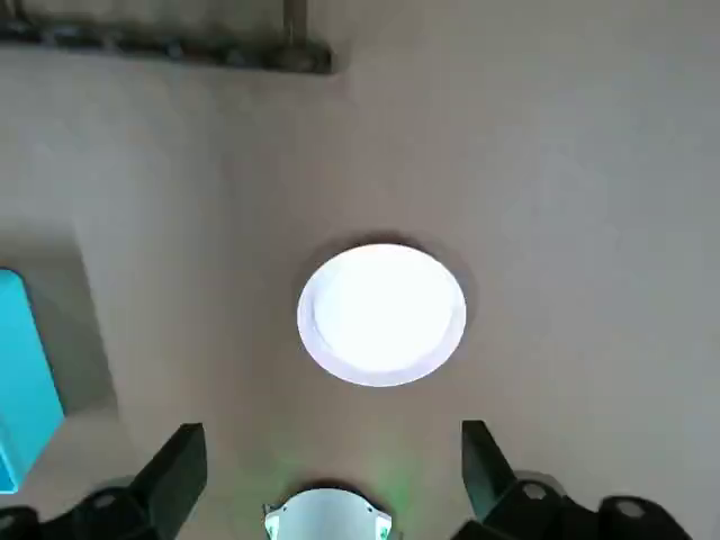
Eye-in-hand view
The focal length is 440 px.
Of the spot at (683,97) and the spot at (153,269), which one is farther from the camera?
=> the spot at (153,269)
What's the camera's distance to the spot at (102,257) in centimetres?
=> 46.6 centimetres
For my depth test, please say which of the spot at (431,214) and the spot at (81,444) is the farther object.
=> the spot at (81,444)
depth from camera for the spot at (590,195)
Measure in centimetres.
=> 43.3 centimetres
